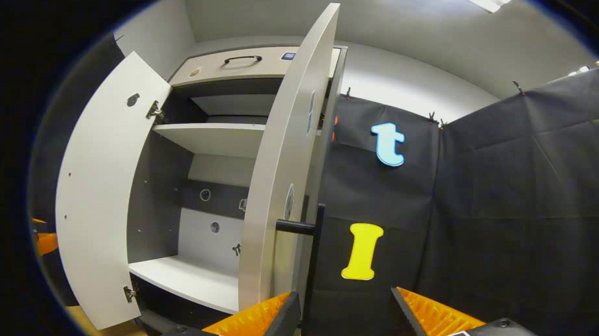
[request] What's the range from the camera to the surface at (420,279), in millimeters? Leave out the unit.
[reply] 771
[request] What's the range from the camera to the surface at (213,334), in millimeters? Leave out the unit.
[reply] 62
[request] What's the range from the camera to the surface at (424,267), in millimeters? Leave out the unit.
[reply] 787
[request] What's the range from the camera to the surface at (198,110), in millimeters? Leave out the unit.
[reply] 695
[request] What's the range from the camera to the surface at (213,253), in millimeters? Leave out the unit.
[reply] 593
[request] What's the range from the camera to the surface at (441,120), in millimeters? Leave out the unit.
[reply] 1023
